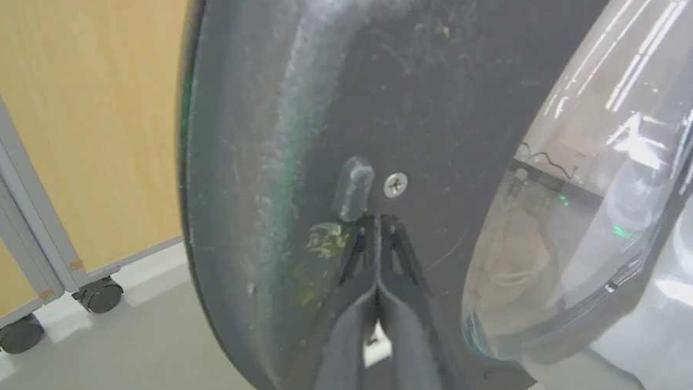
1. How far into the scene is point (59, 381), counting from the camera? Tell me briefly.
Depth: 61.8 cm.
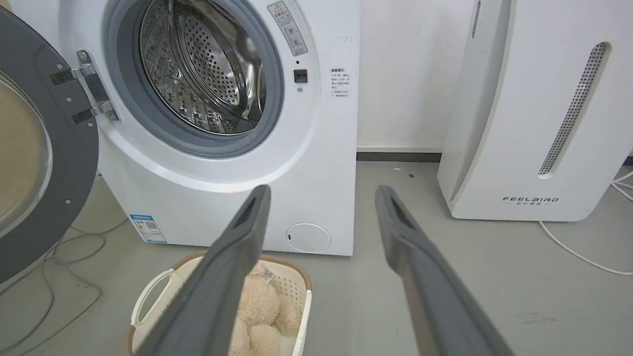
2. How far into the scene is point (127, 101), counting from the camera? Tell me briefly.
Depth: 53.2 cm.
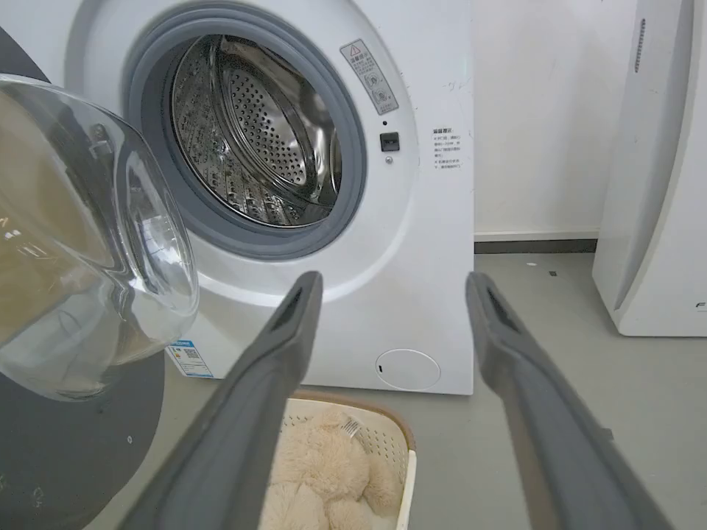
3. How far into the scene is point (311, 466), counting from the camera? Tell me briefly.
Depth: 49.1 cm.
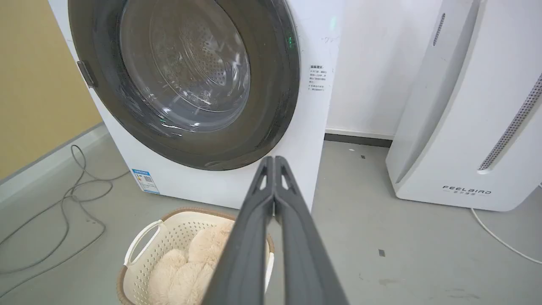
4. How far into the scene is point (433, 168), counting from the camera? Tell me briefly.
Depth: 62.0 cm.
